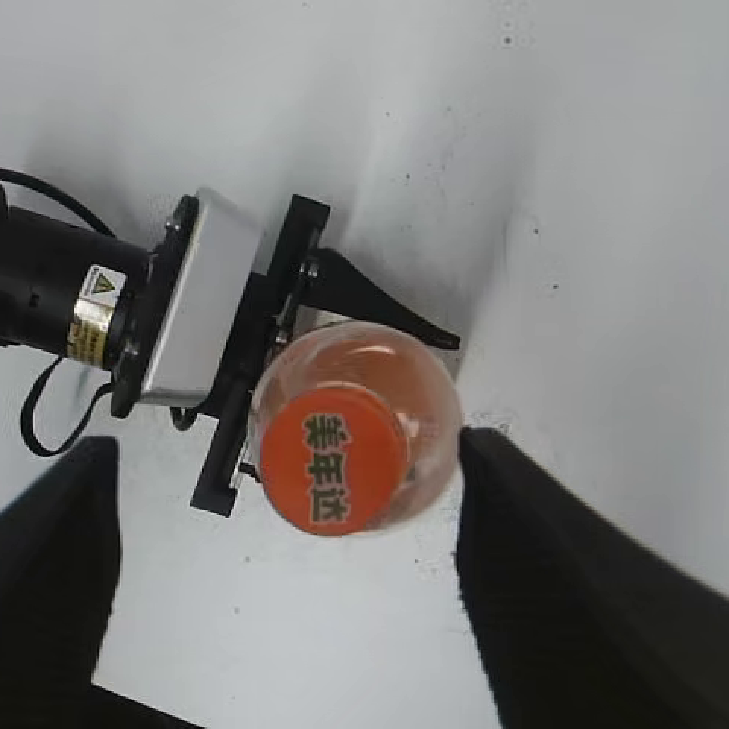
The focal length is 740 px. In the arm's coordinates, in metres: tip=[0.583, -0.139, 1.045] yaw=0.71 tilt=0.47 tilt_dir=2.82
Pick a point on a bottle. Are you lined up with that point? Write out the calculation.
Bottle: pixel (356, 413)
Going straight down, the gripper lands at: (326, 455)
Error right in the image ≈ 0.006 m
Error up in the image ≈ 0.008 m
Image right, in the arm's axes = (cos(yaw), sin(yaw)) = (cos(0.71), sin(0.71)) = (0.758, 0.652)
Image up, in the arm's axes = (-sin(yaw), cos(yaw)) = (-0.652, 0.758)
Move = error right * image right + error up * image up = 0.006 * (0.758, 0.652) + 0.008 * (-0.652, 0.758) = (-0.001, 0.010) m
New position = tip + move = (0.583, -0.139) + (-0.001, 0.010) = (0.582, -0.129) m
Length of the move = sqrt((-0.001)^2 + 0.010^2) = 0.010 m
Lined up (within 0.02 m)? 0.010 < 0.02, so yes
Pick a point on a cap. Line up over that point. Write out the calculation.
Cap: pixel (334, 444)
Going straight down, the gripper lands at: (326, 455)
Error right in the image ≈ 0.002 m
Error up in the image ≈ 0.002 m
Image right, in the arm's axes = (cos(yaw), sin(yaw)) = (cos(0.71), sin(0.71)) = (0.758, 0.652)
Image up, in the arm's axes = (-sin(yaw), cos(yaw)) = (-0.652, 0.758)
Move = error right * image right + error up * image up = 0.002 * (0.758, 0.652) + 0.002 * (-0.652, 0.758) = (0.000, 0.003) m
New position = tip + move = (0.583, -0.139) + (0.000, 0.003) = (0.583, -0.136) m
Length of the move = sqrt(0.000^2 + 0.003^2) = 0.003 m
Lined up to begin with (within 0.02 m)? 0.003 < 0.02, so yes
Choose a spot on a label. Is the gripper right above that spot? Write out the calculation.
Label: pixel (102, 287)
Going straight down, the gripper lands at: (326, 455)
Error right in the image ≈ -0.119 m
Error up in the image ≈ 0.040 m
Image right, in the arm's axes = (cos(yaw), sin(yaw)) = (cos(0.71), sin(0.71)) = (0.758, 0.652)
Image up, in the arm's axes = (-sin(yaw), cos(yaw)) = (-0.652, 0.758)
Move = error right * image right + error up * image up = -0.119 * (0.758, 0.652) + 0.040 * (-0.652, 0.758) = (-0.116, -0.047) m
New position = tip + move = (0.583, -0.139) + (-0.116, -0.047) = (0.467, -0.186) m
Length of the move = sqrt((-0.116)^2 + (-0.047)^2) = 0.125 m
Lined up (within 0.02 m)? 0.125 >= 0.02, so no
